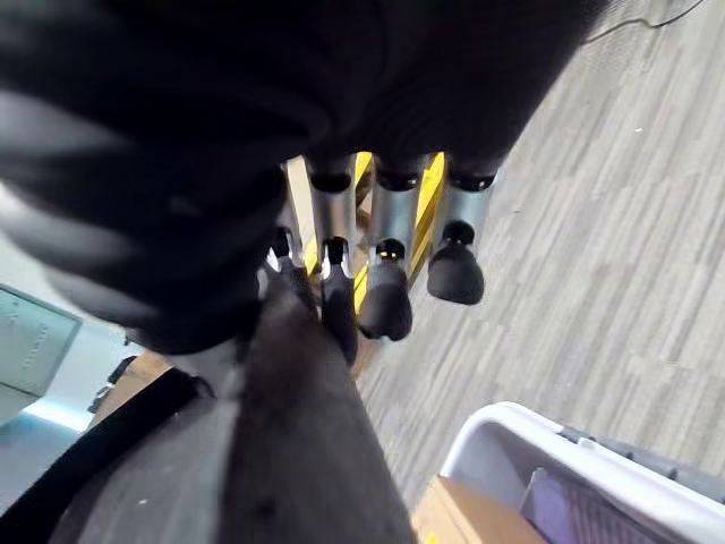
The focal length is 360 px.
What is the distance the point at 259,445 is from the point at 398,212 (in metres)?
0.083

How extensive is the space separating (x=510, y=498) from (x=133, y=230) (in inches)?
13.87

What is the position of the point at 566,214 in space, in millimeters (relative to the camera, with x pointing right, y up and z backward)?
(615, 205, -1004)

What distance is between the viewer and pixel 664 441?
58.2 cm

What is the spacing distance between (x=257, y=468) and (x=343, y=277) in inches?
2.90

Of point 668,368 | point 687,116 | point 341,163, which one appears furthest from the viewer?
point 687,116

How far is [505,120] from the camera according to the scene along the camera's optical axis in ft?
0.270

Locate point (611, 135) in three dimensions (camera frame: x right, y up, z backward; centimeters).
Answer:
(73.2, 42.2, -99.3)

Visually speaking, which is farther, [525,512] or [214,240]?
[525,512]

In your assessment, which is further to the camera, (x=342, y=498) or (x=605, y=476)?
(x=605, y=476)

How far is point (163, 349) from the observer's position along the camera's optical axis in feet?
0.246

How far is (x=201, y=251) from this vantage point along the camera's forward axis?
0.061m

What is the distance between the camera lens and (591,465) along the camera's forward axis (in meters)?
0.220

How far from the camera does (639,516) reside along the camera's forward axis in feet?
0.681

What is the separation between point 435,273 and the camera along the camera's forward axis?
12.7 cm

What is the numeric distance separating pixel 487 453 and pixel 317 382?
0.299m

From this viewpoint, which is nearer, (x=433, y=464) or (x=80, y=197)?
(x=80, y=197)

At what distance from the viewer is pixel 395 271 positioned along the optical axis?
0.388 ft

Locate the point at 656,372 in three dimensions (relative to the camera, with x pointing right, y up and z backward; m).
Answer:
(0.553, -0.149, -0.640)

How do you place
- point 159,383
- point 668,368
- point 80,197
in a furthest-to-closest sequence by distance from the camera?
point 668,368, point 159,383, point 80,197

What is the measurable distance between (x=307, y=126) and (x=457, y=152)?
4.7cm

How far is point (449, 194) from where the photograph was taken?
4.72 inches

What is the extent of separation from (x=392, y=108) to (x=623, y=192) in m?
1.058
